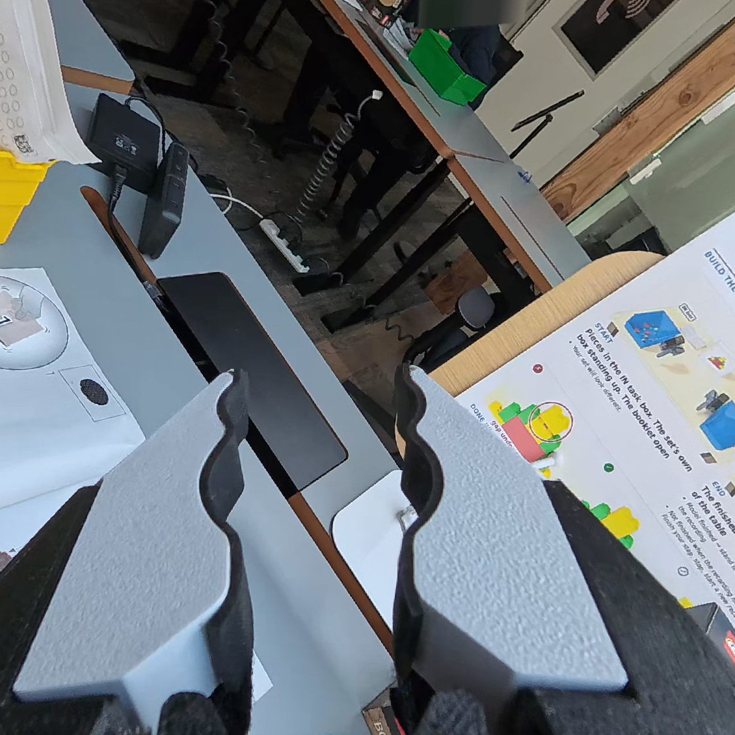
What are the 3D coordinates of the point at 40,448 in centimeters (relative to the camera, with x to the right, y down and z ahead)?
(-22.6, 5.7, 34.0)

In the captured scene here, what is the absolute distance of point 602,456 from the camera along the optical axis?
0.39 meters

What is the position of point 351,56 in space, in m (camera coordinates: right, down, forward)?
(-0.064, -0.969, 1.763)

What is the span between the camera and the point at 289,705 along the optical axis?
1.192 feet

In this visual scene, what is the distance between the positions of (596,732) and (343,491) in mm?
487

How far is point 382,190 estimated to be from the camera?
2.45m

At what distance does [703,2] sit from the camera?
3712mm

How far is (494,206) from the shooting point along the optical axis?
1586 mm

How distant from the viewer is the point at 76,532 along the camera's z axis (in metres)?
0.08

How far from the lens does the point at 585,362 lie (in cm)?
38.9

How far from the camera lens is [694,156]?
3.52 m

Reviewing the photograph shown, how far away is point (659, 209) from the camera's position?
365.2 cm

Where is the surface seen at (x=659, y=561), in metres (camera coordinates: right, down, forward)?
(0.204, 0.140, 0.376)
